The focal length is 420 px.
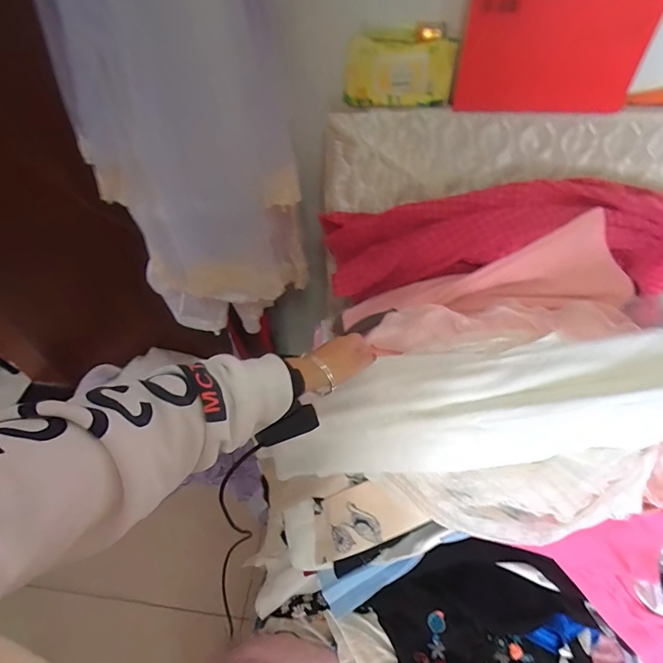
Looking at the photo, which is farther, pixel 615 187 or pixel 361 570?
pixel 615 187

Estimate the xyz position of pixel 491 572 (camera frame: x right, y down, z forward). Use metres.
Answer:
(0.230, 0.347, 0.600)

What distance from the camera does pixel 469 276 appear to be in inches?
28.56

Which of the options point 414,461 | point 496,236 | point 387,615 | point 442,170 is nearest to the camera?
point 414,461

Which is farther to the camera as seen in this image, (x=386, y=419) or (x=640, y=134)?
(x=640, y=134)

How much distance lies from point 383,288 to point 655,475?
20.68 inches

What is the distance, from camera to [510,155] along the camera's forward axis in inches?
31.44

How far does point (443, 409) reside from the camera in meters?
0.56

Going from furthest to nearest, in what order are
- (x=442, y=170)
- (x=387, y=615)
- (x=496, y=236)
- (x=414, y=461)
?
(x=442, y=170) > (x=496, y=236) > (x=387, y=615) > (x=414, y=461)

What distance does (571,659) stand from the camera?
592 mm

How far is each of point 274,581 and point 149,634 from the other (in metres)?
0.68

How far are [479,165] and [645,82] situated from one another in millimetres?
289

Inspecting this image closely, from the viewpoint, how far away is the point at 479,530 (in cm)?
53.3

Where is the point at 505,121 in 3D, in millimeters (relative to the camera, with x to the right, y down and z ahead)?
(324, -390, 774)

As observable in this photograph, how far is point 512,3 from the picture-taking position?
64.6cm

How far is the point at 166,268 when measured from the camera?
87.1 cm

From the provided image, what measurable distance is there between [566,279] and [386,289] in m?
0.32

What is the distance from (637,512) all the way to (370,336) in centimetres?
43.8

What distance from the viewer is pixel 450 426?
0.54 meters

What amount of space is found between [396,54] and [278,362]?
592 mm

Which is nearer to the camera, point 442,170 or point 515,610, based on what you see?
point 515,610

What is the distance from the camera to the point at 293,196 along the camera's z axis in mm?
753

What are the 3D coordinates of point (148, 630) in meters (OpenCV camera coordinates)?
(-0.476, 0.778, 1.084)
